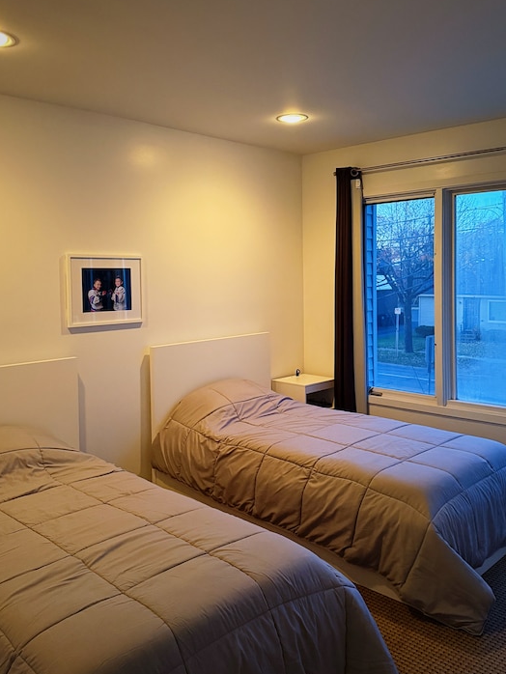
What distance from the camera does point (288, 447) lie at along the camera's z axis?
3.25 meters

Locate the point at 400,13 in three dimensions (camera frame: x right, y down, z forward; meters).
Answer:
(0.56, -1.23, 2.22)

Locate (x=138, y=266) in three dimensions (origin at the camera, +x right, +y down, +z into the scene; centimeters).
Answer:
(-74, -45, 382)

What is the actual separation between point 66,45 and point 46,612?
2.17 m

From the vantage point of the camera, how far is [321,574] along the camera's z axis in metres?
2.06

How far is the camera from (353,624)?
6.76 feet

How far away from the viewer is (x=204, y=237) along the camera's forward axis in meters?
4.21

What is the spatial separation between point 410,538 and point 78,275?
2.30m

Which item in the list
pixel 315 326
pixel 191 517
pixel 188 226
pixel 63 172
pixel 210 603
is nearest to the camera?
pixel 210 603

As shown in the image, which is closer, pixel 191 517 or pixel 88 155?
pixel 191 517

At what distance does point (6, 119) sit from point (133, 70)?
859 mm

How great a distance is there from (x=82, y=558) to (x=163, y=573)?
1.02ft

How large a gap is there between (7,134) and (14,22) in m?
1.02

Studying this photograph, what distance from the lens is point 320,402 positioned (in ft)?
16.5

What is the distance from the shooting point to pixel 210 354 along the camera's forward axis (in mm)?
4161

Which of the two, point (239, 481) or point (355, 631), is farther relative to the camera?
point (239, 481)

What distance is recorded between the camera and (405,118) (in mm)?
3780

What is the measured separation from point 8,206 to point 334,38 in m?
1.91

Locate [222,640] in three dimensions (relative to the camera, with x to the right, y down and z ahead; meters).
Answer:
(-0.09, 0.86, 1.71)

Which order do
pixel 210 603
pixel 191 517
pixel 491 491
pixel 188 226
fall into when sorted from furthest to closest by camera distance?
pixel 188 226 > pixel 491 491 > pixel 191 517 > pixel 210 603

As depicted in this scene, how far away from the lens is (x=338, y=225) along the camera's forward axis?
4.63 m

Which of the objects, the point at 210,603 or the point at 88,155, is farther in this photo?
the point at 88,155

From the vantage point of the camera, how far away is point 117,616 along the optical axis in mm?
1692
